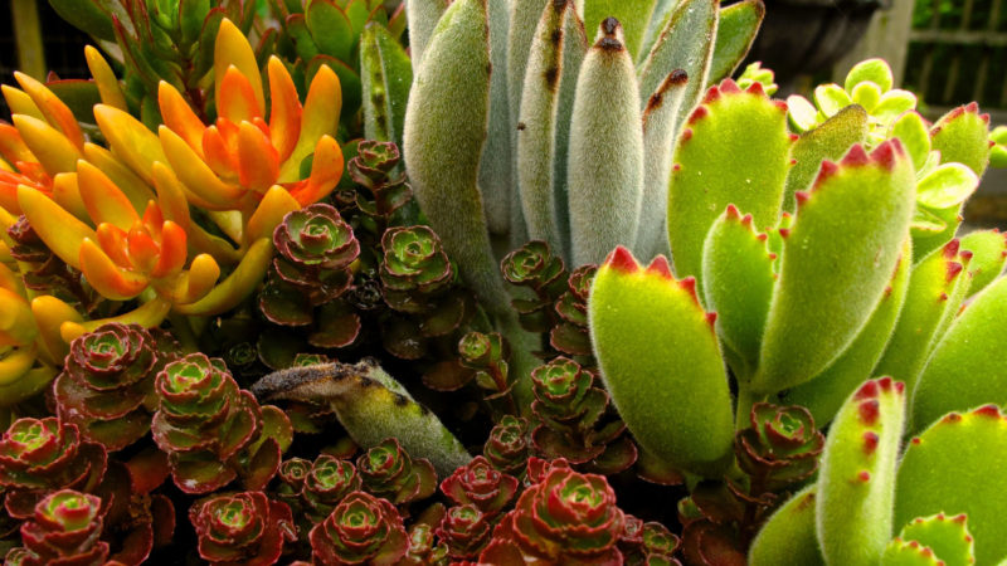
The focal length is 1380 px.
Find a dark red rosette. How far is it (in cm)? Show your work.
Location: (110, 384)
Edge pixels: (100, 442), (120, 325)
Apparent span = √((120 - 100)² + (442 - 325)²) = 119 px
Real span ≈ 2.2 cm
Depth = focal length · real span / apparent span = 1380 · 2.2 / 119 = 25.5 cm
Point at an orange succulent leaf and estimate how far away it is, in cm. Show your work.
Location: (315, 120)
Edge pixels: (288, 181), (334, 72)
Apparent span = √((334 - 288)² + (181 - 72)²) = 118 px
Real span ≈ 2.5 cm
Depth = focal length · real span / apparent span = 1380 · 2.5 / 118 = 29.2 cm
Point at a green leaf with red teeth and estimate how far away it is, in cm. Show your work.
Location: (836, 263)
Edge pixels: (773, 391), (894, 140)
Apparent span = √((894 - 773)² + (391 - 140)²) = 279 px
Real span ≈ 4.5 cm
Depth = focal length · real span / apparent span = 1380 · 4.5 / 279 = 22.3 cm
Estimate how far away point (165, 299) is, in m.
0.274
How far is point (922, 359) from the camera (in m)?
0.260
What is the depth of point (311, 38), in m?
0.331
